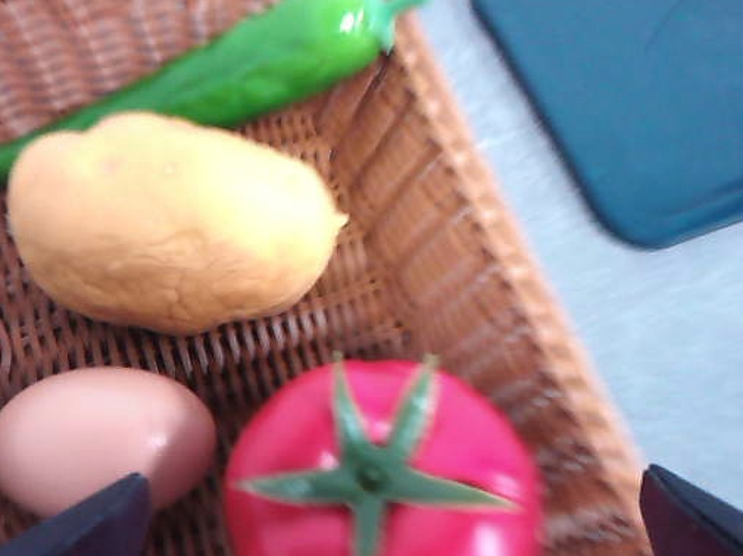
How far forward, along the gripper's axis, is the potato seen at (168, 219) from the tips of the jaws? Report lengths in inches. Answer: 3.1 inches
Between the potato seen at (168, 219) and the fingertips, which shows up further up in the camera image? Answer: The potato seen at (168, 219)
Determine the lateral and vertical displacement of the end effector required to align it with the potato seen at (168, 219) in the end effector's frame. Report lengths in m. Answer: 0.065 meters left, then 0.034 meters up
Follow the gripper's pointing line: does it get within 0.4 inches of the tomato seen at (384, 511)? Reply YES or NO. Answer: NO
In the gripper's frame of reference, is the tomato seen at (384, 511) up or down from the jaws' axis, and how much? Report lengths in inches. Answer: 0.9 inches down
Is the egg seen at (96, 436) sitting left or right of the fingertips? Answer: Left
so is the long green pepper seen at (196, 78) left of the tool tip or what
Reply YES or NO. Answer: YES
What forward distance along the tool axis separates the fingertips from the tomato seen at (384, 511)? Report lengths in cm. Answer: 2.5 centimeters
